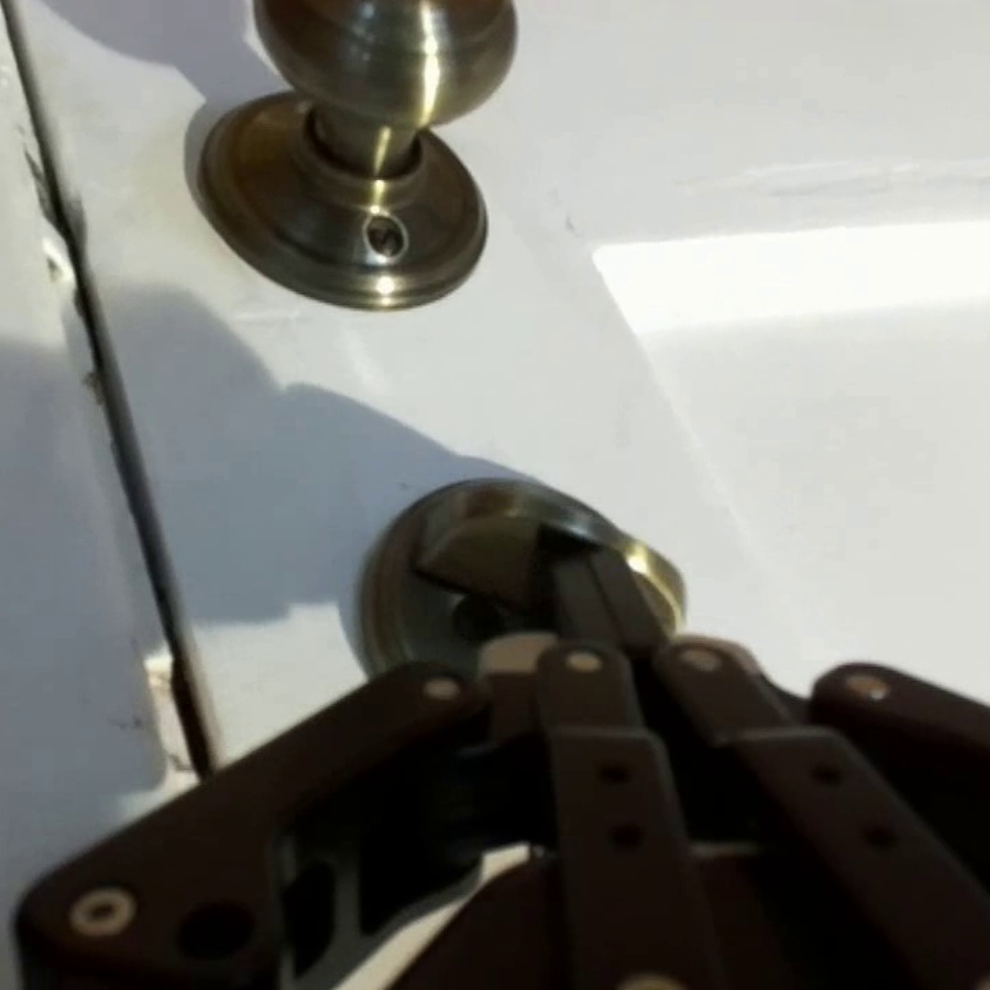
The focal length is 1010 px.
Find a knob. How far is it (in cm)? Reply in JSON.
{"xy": [337, 194], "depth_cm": 22.1}
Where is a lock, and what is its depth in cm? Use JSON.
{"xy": [454, 565], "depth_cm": 18.2}
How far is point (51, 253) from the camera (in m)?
0.198
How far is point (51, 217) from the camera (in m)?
0.212
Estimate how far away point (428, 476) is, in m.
0.205
